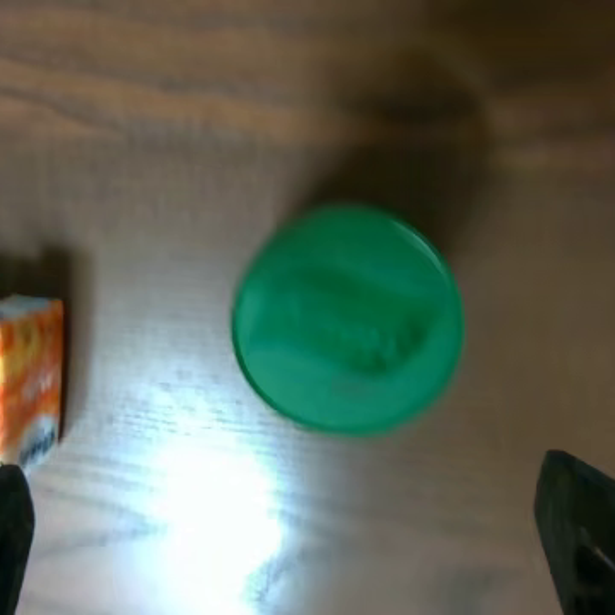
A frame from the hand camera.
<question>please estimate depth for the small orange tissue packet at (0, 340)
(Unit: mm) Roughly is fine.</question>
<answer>about 206 mm</answer>
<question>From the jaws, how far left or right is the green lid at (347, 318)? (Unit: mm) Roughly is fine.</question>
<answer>right 21 mm</answer>
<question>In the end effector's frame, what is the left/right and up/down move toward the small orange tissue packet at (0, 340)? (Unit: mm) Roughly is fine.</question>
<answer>left 102 mm; down 27 mm</answer>
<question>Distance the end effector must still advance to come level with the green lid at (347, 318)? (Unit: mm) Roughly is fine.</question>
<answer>about 67 mm</answer>
